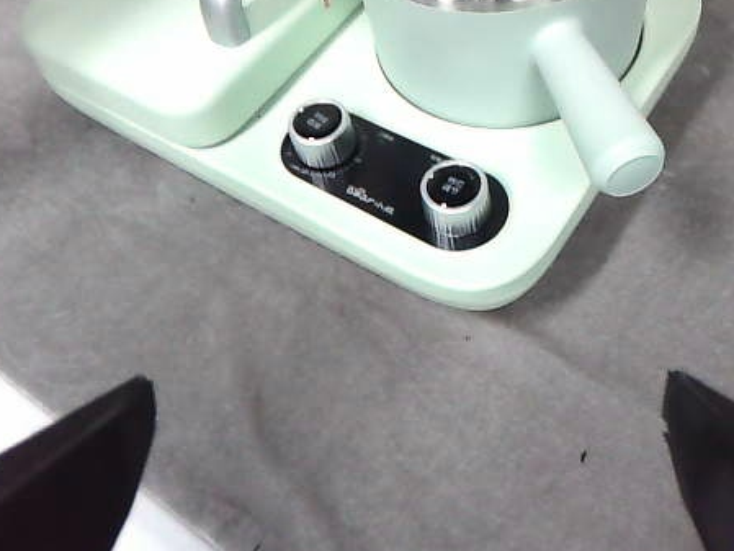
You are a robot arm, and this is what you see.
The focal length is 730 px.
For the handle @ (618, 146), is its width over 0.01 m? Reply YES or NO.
YES

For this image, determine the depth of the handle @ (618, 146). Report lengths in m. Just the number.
0.293

